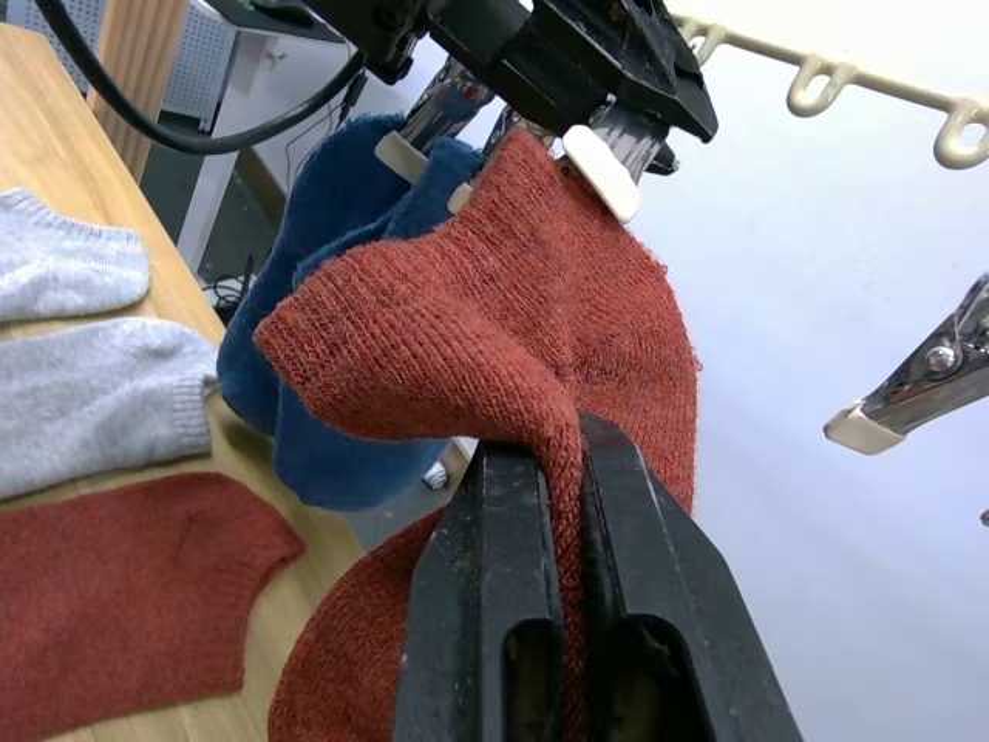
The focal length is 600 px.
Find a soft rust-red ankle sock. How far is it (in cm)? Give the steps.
Position in the image: (132, 586)
Edge pixels: (118, 489), (165, 703)
Apparent size = sqrt((165 - 118)**2 + (703 - 489)**2) = 219 px
True size ~ 8.6 cm
Depth = focal length * true size / apparent size = 600 * 8.6 / 219 = 23.6 cm
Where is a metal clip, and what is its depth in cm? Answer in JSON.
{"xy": [943, 377], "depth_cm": 12.9}
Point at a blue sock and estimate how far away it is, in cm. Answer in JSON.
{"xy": [345, 189], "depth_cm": 21.1}
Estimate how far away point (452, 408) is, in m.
0.079
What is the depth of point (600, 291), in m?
0.121
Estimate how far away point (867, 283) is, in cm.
78.2
